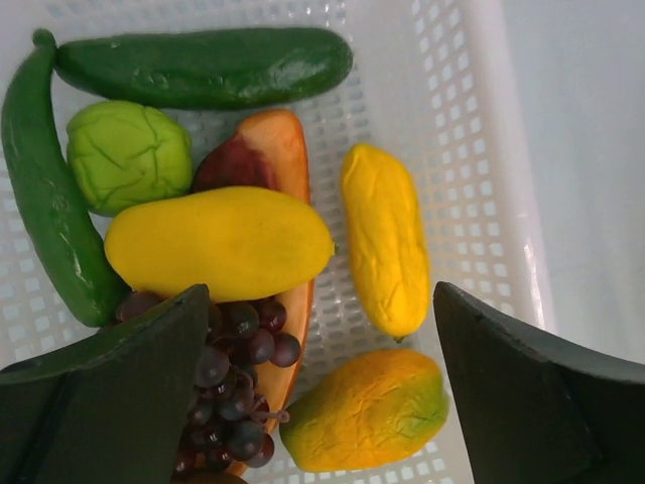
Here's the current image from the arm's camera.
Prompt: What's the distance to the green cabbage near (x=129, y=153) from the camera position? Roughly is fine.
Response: The depth is 0.20 meters.

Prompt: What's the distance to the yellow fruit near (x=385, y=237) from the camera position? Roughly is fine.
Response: The depth is 0.23 meters.

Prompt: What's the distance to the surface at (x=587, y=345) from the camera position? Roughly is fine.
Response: The depth is 0.29 meters.

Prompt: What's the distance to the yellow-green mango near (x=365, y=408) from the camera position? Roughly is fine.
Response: The depth is 0.21 meters.

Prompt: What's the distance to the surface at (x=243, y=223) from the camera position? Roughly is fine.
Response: The depth is 0.19 meters.

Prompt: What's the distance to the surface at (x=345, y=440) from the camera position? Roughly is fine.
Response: The depth is 0.22 meters.

